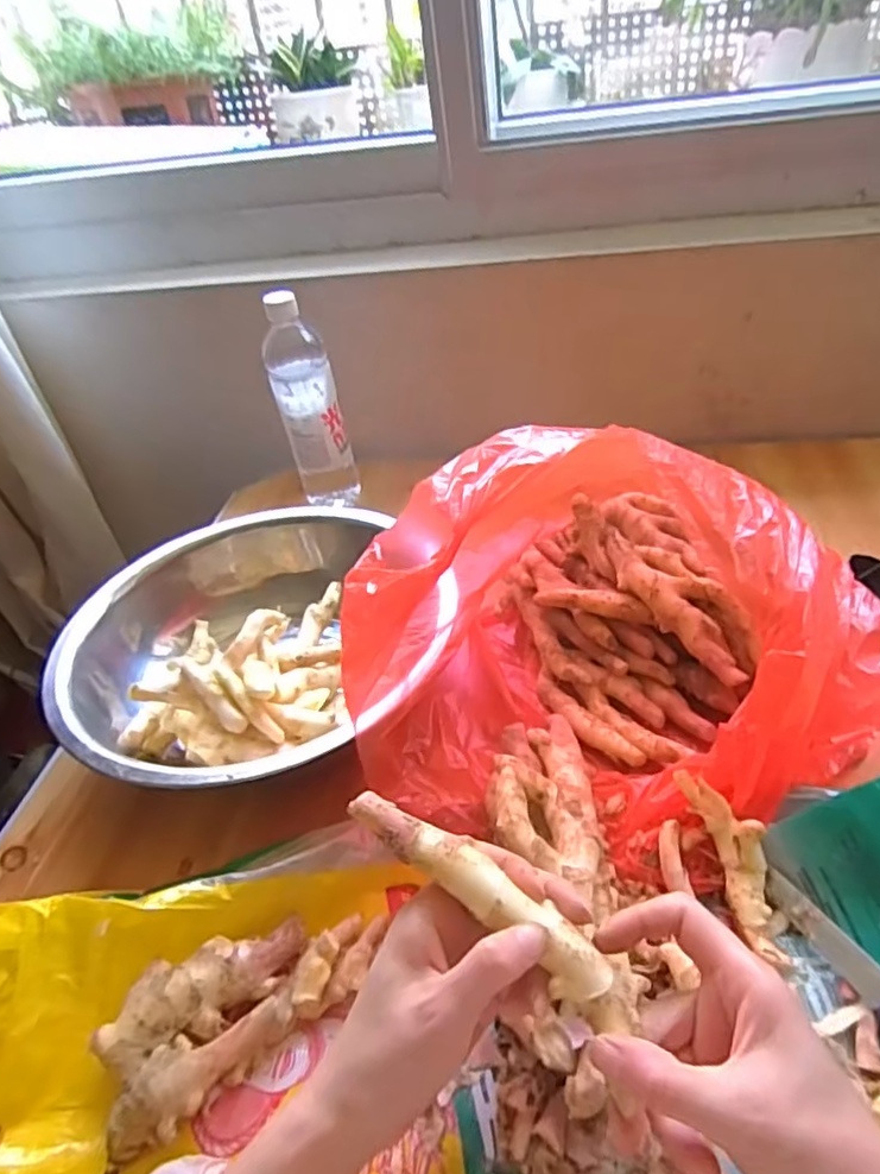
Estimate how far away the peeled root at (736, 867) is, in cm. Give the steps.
Endpoints: (702, 780), (778, 968)
True span ≈ 11.6 cm
Span in the image = √((778 - 702)² + (968 - 780)²) = 203 px
Focal length ≈ 710 px
Depth = focal length × true span / span in the image = 710 × 11.6 / 203 = 40.6 cm
